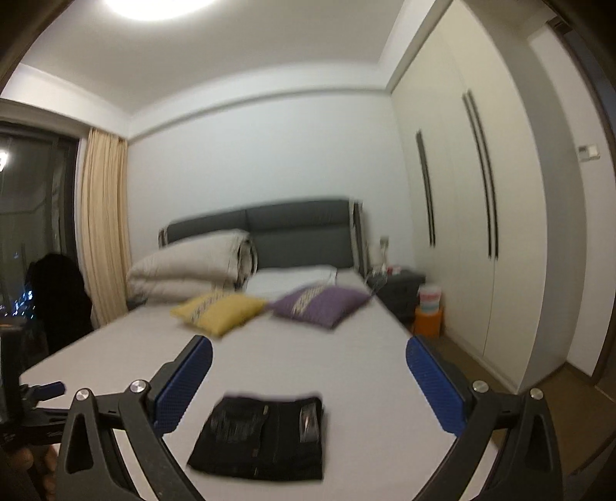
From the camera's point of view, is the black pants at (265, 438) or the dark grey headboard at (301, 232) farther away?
Probably the dark grey headboard.
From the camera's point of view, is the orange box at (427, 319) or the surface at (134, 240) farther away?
Probably the surface at (134, 240).
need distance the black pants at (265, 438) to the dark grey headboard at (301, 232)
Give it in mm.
My estimate is 1809 mm.
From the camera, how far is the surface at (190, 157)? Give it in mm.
Approximately 2039 mm.
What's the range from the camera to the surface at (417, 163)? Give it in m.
1.830 m.
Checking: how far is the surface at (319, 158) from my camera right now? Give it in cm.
Estimated at 209.0 cm.
